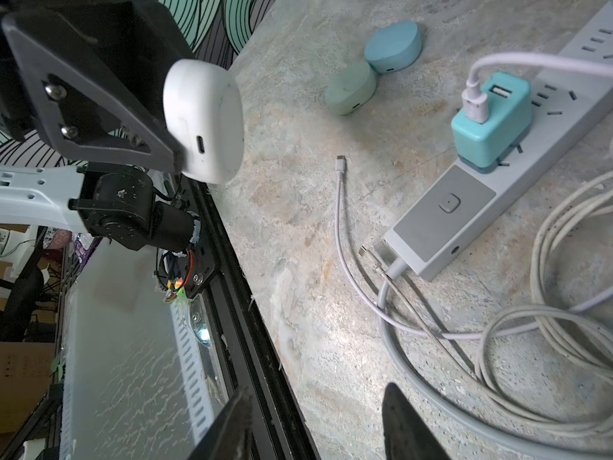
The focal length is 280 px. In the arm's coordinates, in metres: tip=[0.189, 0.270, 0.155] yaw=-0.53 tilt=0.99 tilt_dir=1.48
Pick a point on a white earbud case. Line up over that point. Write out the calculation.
White earbud case: at (207, 120)
Going straight down, the gripper lands at: (419, 381)
Offset right in the image ≈ -0.041 m
Offset up in the image ≈ 0.111 m
Image right, in the arm's axes = (cos(yaw), sin(yaw)) = (cos(-0.53), sin(-0.53)) = (0.863, -0.506)
Image up, in the arm's axes = (-sin(yaw), cos(yaw)) = (0.506, 0.863)
Move = offset right × image right + offset up × image up = -0.041 × (0.863, -0.506) + 0.111 × (0.506, 0.863) = (0.021, 0.117) m
Goal = tip + move = (0.189, 0.270) + (0.021, 0.117) = (0.210, 0.387) m
Distance to move = √(0.021² + 0.117²) = 0.119 m
Lined up already (within 0.02 m)? 0.119 ≥ 0.02, so no
